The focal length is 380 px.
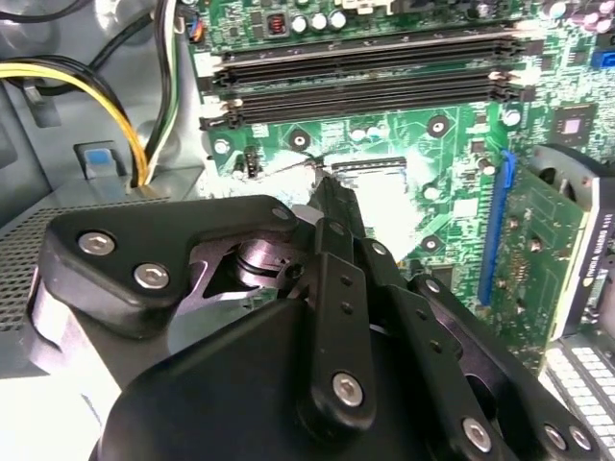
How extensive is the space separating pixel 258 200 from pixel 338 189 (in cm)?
5.3

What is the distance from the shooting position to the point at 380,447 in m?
0.064

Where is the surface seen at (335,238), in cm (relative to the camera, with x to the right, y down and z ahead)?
(0.9, 0.3, 11.6)

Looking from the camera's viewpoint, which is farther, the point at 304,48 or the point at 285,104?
the point at 285,104

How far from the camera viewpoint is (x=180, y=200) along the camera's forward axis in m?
0.190

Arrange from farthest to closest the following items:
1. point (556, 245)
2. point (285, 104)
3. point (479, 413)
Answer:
point (285, 104) > point (556, 245) > point (479, 413)

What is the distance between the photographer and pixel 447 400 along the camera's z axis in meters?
0.070

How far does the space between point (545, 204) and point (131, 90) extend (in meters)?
0.219

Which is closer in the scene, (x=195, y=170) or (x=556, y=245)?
(x=556, y=245)

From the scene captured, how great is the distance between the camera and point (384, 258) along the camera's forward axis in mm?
126

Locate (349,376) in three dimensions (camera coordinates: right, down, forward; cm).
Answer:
(0.7, 2.6, 6.6)

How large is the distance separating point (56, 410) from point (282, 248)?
76 millimetres

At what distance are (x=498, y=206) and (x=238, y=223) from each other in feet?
0.572

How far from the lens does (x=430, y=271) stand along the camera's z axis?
252mm

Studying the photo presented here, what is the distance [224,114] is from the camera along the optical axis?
0.622 ft

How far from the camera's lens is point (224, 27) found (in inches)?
7.18

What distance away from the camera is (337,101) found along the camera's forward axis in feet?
0.640
